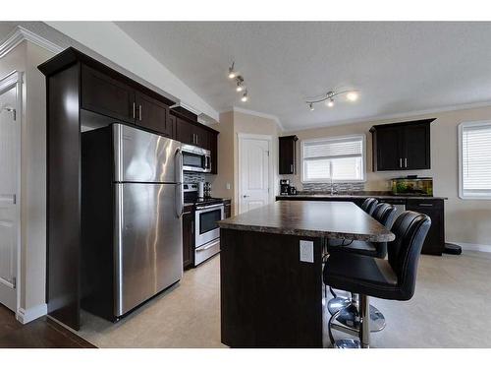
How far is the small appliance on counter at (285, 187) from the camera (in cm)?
512.5
